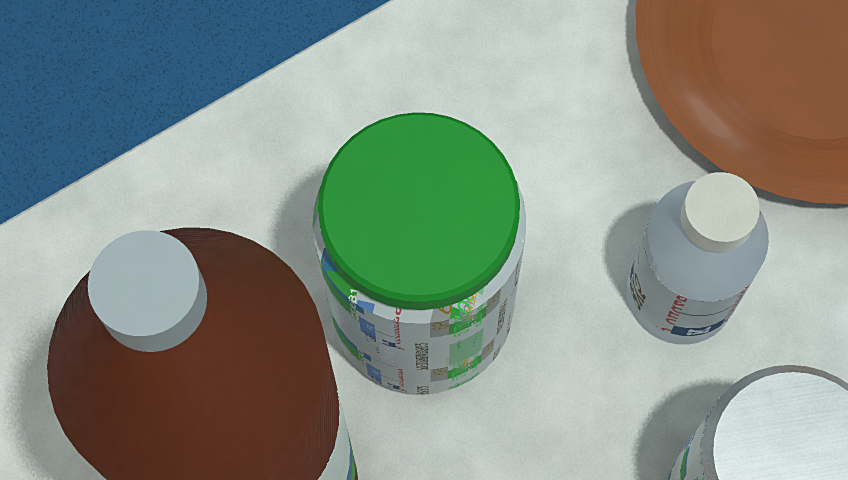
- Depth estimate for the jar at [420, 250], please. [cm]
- Roughly 61.1 cm from the viewpoint.
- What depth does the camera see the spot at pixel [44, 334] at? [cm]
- Estimated at 74.8 cm.
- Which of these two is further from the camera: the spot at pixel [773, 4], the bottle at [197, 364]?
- Looks like the spot at pixel [773, 4].
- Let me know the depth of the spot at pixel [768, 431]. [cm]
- It's about 61.9 cm away.
